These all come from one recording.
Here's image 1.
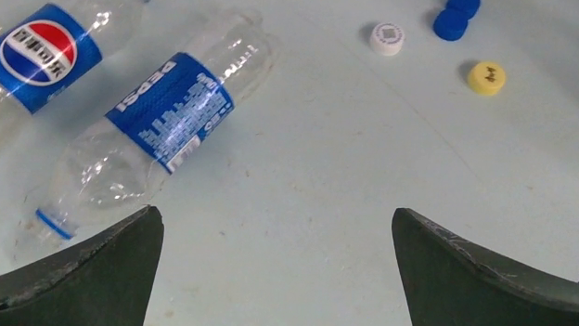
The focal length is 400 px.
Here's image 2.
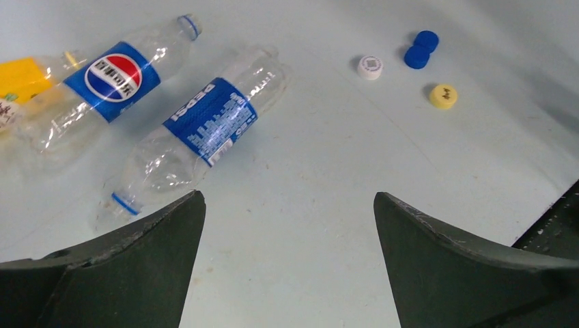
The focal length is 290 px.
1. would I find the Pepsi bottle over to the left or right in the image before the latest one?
left
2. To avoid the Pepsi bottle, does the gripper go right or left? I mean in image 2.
right
